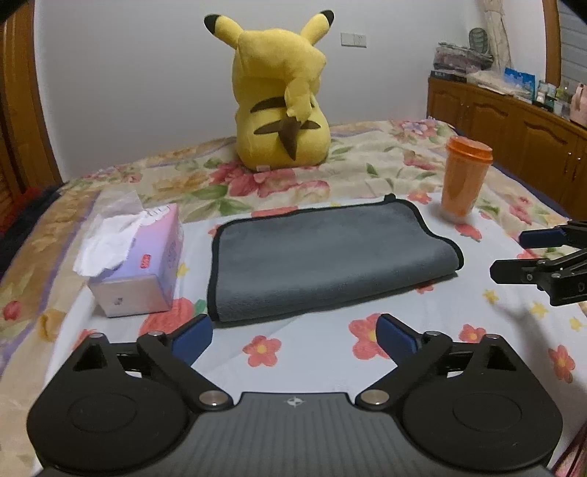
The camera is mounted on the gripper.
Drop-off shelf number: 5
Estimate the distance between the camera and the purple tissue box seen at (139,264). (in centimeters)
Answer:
25.1 cm
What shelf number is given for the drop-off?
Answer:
The drop-off shelf number is 5.
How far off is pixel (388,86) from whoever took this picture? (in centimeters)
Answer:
150.1 cm
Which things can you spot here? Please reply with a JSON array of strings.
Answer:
["yellow plush toy", "tissue box", "dark grey cloth or mat", "orange cup", "floral tablecloth", "black robot gripper", "wooden cabinet"]
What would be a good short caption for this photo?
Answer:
Robot gripper over a floral tabletop
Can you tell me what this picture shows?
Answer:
A robot's gripper camera looks over a table with a floral cloth, where a dark grey folded cloth or mat lies among a tissue box, an orange cup and a yellow plush toy.
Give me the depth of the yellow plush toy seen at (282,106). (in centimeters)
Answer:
55.0 cm
